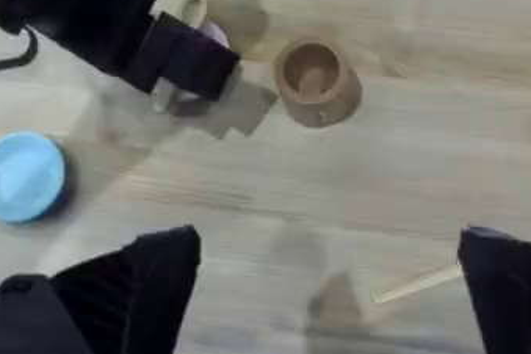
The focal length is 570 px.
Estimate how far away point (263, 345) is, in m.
0.463
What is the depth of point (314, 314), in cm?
46.5
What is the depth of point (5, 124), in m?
0.511
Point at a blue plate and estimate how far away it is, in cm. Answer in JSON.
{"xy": [22, 163], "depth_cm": 49.9}
